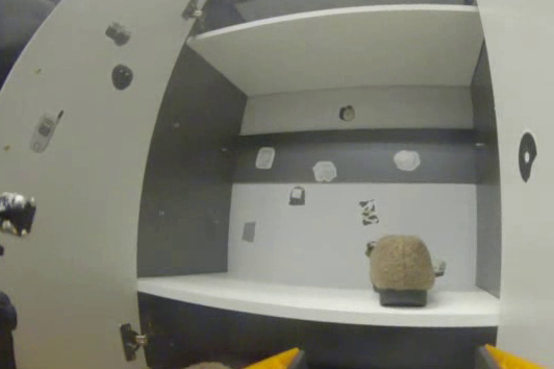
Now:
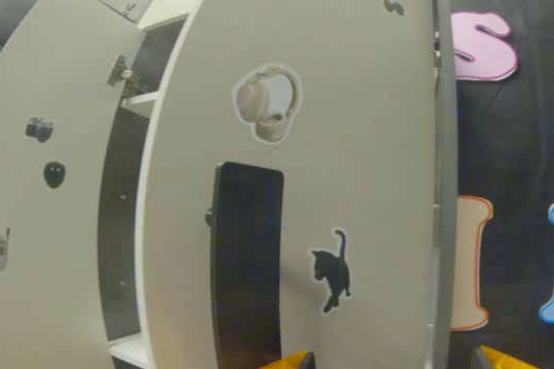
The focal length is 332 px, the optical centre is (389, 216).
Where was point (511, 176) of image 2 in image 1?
hidden
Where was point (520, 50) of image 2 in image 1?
hidden
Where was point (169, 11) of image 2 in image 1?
out of view
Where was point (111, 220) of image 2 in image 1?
[165, 142]
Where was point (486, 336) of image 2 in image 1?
hidden
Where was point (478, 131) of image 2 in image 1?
hidden
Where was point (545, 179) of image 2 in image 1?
out of view
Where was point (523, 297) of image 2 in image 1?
out of view
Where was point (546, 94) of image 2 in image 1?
out of view
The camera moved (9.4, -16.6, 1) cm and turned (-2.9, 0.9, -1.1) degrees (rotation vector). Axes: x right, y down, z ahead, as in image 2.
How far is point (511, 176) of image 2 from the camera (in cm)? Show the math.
Same point in image 1: hidden, so can't triangulate
Depth by eye ≈ 67.4 cm
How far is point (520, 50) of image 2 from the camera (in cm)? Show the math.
Same point in image 1: hidden, so can't triangulate
Depth by eye ≈ 67.1 cm
